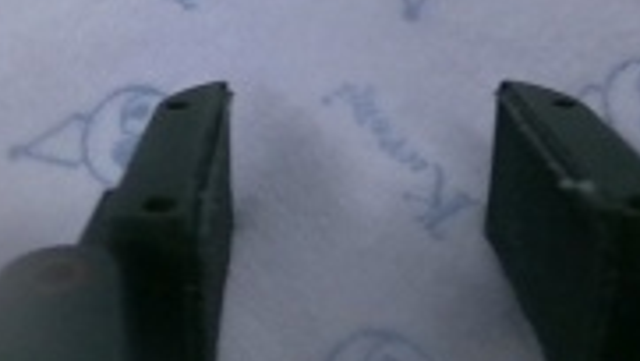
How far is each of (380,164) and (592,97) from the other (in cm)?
4.0

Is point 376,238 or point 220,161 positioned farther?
point 376,238

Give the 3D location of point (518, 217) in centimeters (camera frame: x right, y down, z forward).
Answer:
(2.4, 0.4, 9.4)

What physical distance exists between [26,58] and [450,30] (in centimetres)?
7.7

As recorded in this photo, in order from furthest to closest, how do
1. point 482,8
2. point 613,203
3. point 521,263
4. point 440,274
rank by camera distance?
point 482,8
point 440,274
point 521,263
point 613,203

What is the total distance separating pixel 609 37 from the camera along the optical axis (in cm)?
13.8

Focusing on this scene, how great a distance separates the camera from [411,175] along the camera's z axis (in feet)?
0.40

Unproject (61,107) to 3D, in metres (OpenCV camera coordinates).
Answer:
(-0.045, -0.013, 0.133)

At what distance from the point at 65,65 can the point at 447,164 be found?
70 mm

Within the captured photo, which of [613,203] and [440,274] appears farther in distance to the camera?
[440,274]

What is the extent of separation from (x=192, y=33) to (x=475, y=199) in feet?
0.20

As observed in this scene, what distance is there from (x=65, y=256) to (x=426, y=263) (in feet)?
0.19

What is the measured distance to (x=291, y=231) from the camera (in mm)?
121

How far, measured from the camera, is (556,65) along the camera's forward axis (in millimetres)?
135

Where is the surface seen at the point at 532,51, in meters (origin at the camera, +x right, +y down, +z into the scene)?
(0.038, -0.023, 0.136)

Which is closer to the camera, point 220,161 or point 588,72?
point 220,161

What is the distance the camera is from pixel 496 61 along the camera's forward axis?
0.442 feet

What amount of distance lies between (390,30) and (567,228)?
0.07 m

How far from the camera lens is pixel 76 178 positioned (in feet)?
0.41

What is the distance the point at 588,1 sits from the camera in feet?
0.46

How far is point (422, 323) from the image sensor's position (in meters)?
0.11

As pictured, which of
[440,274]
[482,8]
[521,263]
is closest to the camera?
[521,263]

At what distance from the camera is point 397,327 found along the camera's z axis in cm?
11.5
